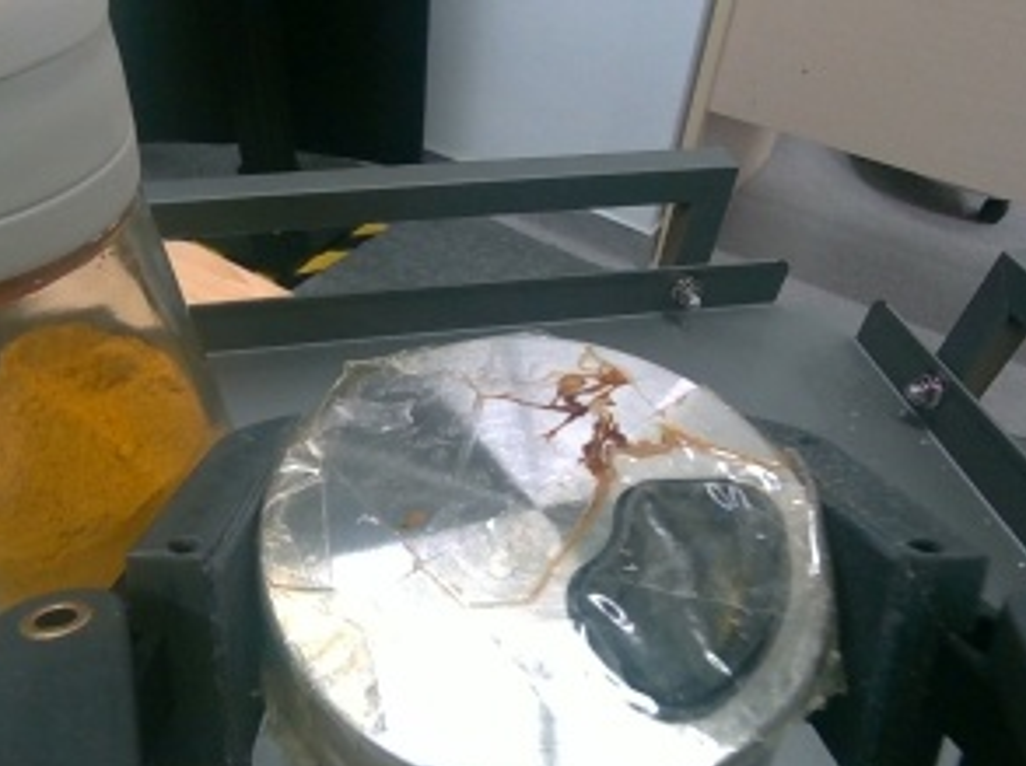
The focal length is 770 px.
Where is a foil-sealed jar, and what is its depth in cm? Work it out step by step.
Position in the image: (548, 571)
Edge pixels: (264, 585), (828, 585)
Size in the image = 828 - 264 = 564 px
Real size ~ 5.6 cm
Depth = focal length * real size / size in the image = 770 * 5.6 / 564 = 7.6 cm
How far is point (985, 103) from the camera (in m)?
1.24
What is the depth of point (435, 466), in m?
0.08
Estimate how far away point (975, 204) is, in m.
1.98
